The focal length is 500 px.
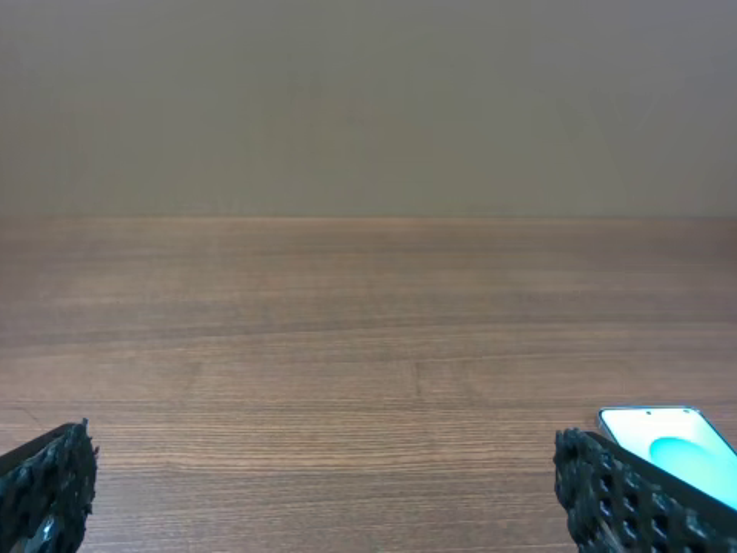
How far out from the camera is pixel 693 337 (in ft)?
1.44

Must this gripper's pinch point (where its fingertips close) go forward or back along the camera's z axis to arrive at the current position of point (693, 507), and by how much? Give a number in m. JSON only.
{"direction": "back", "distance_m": 0.028}

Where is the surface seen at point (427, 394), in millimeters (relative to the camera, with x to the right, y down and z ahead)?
(42, 84, 359)

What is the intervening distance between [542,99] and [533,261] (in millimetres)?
190

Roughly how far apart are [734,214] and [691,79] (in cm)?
20.7

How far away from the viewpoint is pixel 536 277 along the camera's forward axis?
1.695 ft

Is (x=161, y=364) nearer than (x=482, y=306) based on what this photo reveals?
Yes

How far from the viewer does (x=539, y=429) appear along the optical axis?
0.34 meters

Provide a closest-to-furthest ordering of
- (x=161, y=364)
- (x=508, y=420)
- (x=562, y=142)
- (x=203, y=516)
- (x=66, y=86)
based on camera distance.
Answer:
(x=203, y=516) < (x=508, y=420) < (x=161, y=364) < (x=66, y=86) < (x=562, y=142)

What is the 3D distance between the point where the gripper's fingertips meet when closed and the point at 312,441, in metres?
0.23

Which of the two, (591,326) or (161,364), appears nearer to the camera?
(161,364)

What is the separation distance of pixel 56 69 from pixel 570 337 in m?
0.58

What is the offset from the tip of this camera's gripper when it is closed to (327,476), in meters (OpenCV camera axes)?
(-0.017, 0.085, 0.198)

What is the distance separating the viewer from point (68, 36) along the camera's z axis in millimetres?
499

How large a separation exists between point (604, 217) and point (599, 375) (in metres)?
0.34

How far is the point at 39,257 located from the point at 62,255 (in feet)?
0.08

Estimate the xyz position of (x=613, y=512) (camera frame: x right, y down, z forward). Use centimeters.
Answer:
(4.0, 3.8, 8.3)

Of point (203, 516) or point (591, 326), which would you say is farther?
point (591, 326)

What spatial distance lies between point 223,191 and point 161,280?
0.542ft

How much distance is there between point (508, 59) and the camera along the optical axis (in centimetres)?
55.3

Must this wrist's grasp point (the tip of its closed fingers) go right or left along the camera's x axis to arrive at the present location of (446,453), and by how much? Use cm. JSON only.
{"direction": "right", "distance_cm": 5.5}

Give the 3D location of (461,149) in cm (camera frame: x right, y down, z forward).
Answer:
(10.9, -15.1, 60.1)

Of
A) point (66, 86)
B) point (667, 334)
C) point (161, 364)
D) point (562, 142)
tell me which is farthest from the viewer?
point (562, 142)

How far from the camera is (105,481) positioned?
0.28m

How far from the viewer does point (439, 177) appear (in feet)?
2.02

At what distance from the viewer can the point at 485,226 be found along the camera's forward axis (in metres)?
0.62

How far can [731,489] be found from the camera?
0.964 feet
